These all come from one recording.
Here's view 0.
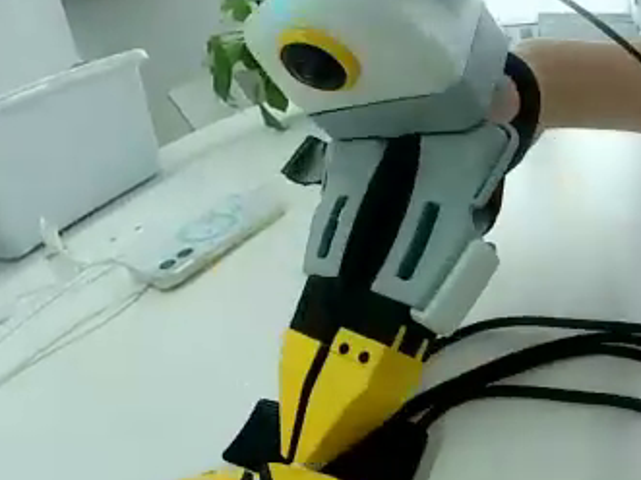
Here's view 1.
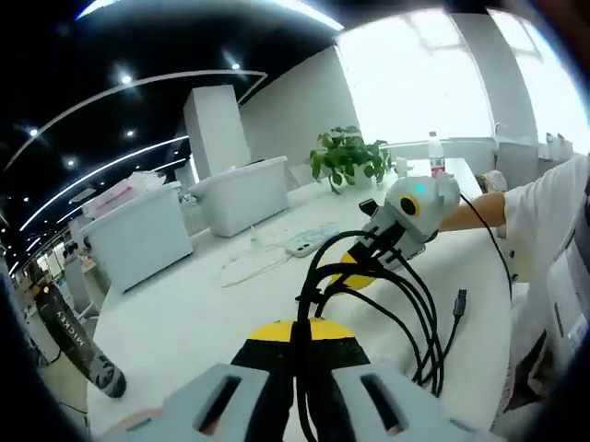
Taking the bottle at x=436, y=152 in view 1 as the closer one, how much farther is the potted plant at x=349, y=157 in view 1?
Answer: Around 29.4 centimeters.
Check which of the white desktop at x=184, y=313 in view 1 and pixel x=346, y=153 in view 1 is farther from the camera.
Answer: Pixel x=346, y=153 in view 1.
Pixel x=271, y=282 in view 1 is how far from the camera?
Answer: Around 37.7 centimeters.
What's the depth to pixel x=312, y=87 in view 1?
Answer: Around 253.0 centimeters.
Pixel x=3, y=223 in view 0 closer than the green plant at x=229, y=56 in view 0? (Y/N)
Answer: Y.
